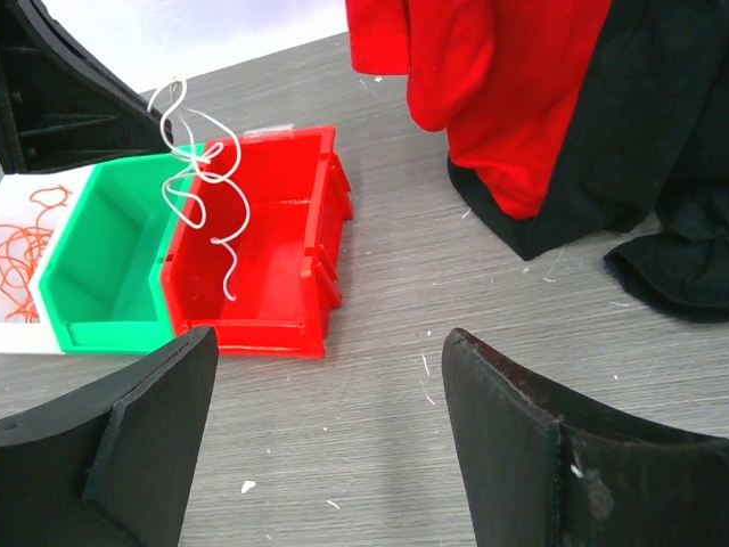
Input: The point at x=138, y=37 — depth?
1. 61.1 centimetres 2. 194.7 centimetres 3. 109.1 centimetres
Output: 1.
Input: Which is closer to the camera if you compare the point at x=513, y=312 and the point at x=270, y=116?
1. the point at x=270, y=116 2. the point at x=513, y=312
Output: 2.
Input: am i right that the point at x=599, y=413 is further from camera than the point at x=312, y=463
1. No 2. Yes
Output: 1.
Input: How far does the point at x=483, y=143 lie from the point of view of this shot?
1. 67.8 centimetres 2. 34.4 centimetres
Output: 2.
